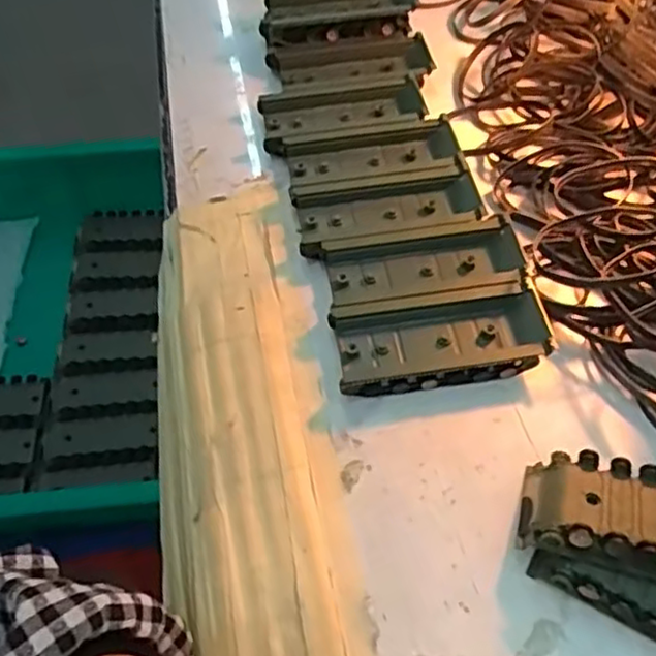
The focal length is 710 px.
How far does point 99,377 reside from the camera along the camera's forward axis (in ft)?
1.969

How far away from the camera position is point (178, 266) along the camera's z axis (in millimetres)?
387

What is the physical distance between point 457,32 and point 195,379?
322 mm

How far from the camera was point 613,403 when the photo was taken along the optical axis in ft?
1.059

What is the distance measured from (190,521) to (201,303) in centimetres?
11.1

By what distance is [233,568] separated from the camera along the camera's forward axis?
0.277 meters

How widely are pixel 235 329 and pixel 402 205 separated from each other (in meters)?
0.118

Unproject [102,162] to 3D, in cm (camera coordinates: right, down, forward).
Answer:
(-21.4, -15.7, 67.8)

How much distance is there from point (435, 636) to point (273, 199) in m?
0.249

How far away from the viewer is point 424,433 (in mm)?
318

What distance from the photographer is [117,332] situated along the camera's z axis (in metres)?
0.630

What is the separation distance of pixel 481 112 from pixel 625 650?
31.0cm

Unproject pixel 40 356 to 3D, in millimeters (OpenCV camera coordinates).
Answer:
(-252, 25, 629)

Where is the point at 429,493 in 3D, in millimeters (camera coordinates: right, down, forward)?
(43, 70, 301)

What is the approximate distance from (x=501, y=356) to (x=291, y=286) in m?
0.115

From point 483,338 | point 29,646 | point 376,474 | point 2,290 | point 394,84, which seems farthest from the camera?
point 2,290

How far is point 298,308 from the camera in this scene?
1.189 ft

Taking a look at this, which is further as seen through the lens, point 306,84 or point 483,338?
point 306,84

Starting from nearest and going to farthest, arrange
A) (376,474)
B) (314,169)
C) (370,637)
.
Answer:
1. (370,637)
2. (376,474)
3. (314,169)

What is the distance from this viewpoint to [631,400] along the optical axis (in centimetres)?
32.0

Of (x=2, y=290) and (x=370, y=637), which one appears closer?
(x=370, y=637)

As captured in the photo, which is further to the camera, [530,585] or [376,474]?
[376,474]

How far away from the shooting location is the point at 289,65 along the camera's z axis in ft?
1.538
